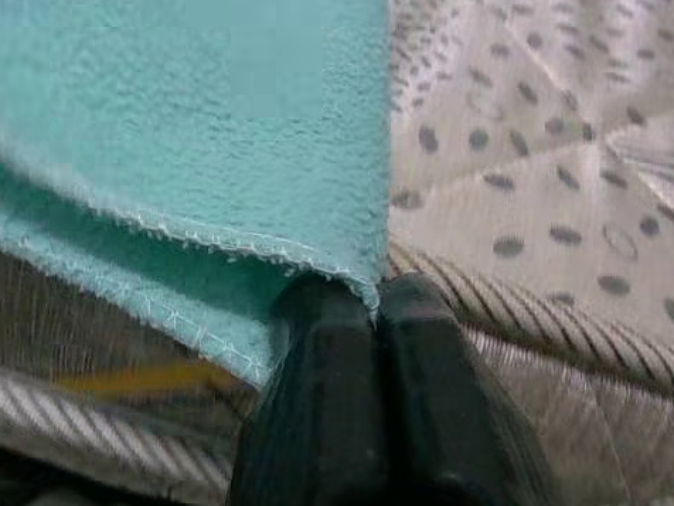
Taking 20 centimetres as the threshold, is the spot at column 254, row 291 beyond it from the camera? No
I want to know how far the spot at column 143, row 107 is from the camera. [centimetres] 10.6 centimetres
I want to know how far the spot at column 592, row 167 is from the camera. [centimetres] 16.9 centimetres
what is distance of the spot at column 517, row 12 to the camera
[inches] 7.9 inches
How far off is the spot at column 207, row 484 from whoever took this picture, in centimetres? 14.6 centimetres
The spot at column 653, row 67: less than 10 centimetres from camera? No
